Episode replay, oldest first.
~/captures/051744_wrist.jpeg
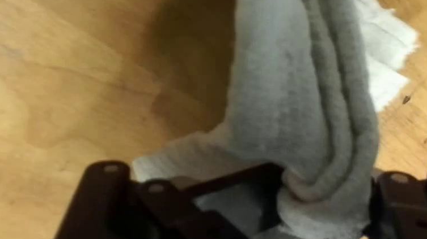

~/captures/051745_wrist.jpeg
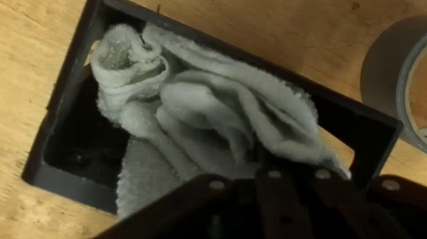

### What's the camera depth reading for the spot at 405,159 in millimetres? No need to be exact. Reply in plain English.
Looks like 328 mm.

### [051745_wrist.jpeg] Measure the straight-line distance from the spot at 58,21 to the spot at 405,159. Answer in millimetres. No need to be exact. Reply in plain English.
275 mm or so.

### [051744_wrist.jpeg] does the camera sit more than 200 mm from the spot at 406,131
Yes

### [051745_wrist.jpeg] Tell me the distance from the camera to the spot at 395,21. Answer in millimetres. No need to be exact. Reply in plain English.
It's about 299 mm away.

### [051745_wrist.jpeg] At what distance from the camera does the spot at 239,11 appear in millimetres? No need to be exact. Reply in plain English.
I'd say 284 mm.

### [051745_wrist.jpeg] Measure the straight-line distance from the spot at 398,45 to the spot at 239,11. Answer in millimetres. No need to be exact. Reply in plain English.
Somewhere around 106 mm.

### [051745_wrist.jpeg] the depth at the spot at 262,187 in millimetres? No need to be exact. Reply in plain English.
Roughly 121 mm.

